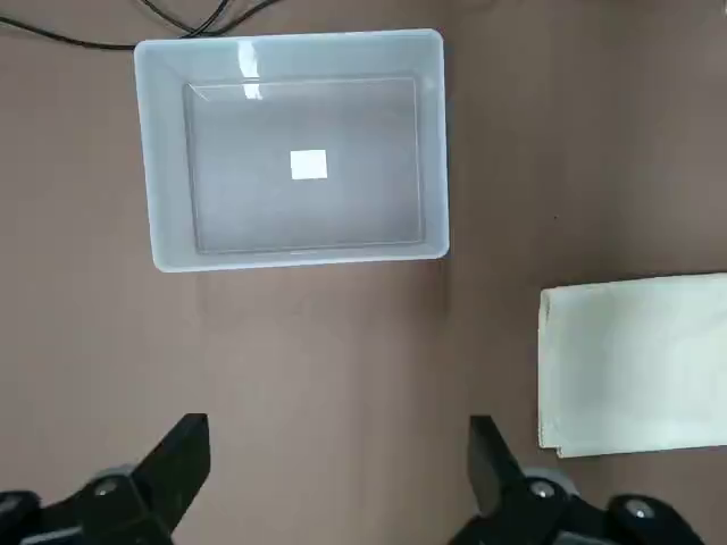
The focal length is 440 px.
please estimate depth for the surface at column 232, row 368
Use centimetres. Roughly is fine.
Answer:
59
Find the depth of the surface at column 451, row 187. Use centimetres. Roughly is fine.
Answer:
57
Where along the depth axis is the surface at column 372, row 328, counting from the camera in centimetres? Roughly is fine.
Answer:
59
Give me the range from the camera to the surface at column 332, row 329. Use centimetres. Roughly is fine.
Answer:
59
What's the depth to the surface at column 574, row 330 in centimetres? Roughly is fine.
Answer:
58
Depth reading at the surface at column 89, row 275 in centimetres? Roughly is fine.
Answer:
57
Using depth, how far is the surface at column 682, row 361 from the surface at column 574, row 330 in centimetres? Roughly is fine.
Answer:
16
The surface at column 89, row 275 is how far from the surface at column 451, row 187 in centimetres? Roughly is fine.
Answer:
49
